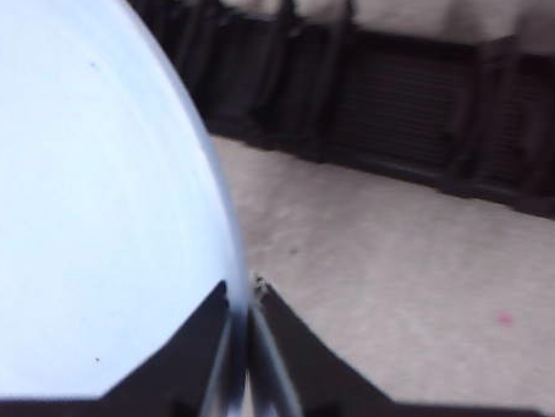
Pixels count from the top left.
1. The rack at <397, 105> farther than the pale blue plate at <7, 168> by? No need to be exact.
280 millimetres
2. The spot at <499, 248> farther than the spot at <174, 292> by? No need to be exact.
261 millimetres
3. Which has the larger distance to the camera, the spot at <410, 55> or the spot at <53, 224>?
the spot at <410, 55>
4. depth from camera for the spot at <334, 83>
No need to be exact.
454 millimetres
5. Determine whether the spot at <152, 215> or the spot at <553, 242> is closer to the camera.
the spot at <152, 215>
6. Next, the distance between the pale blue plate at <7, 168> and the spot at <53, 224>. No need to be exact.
22 millimetres
